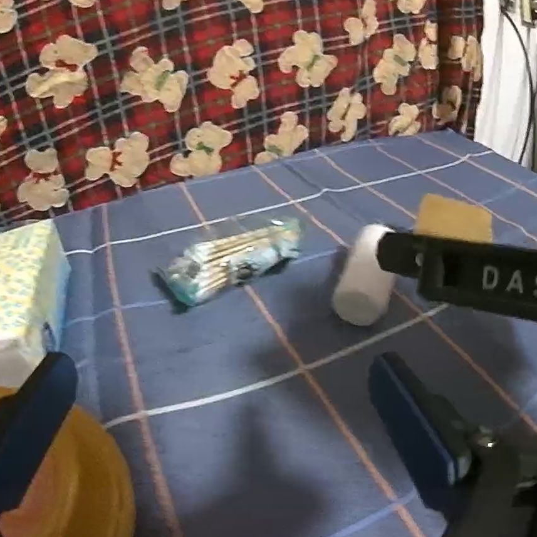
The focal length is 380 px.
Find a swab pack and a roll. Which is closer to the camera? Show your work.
Swab pack: at (232, 264), depth ≈ 24.8 cm
Roll: at (361, 286), depth ≈ 21.2 cm
Compare the depths: 21.2 < 24.8
Closer to the camera: roll
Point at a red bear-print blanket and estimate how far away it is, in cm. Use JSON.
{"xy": [106, 9], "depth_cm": 30.8}
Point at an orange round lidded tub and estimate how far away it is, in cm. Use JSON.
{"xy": [81, 506], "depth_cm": 10.2}
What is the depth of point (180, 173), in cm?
44.4
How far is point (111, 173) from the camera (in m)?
0.412
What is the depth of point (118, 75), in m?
0.353
